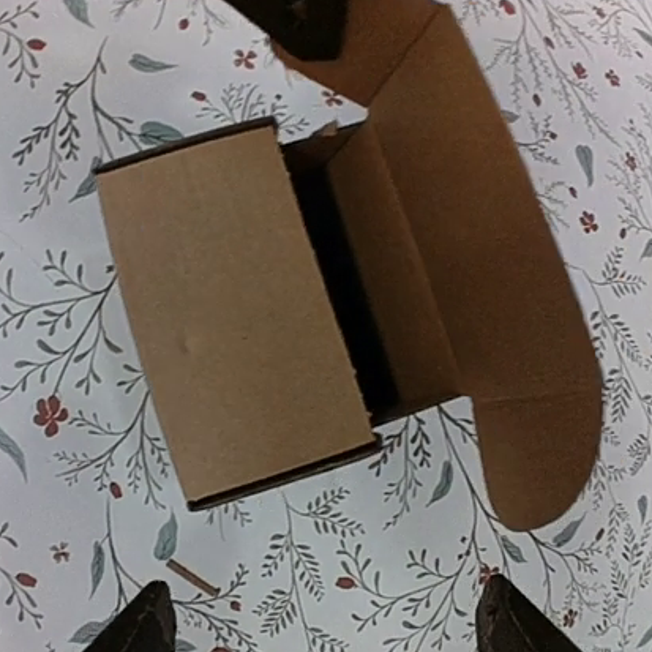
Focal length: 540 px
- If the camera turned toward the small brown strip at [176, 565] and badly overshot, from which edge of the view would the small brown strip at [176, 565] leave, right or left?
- Right
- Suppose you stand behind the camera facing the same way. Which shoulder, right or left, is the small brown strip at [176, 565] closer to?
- Left
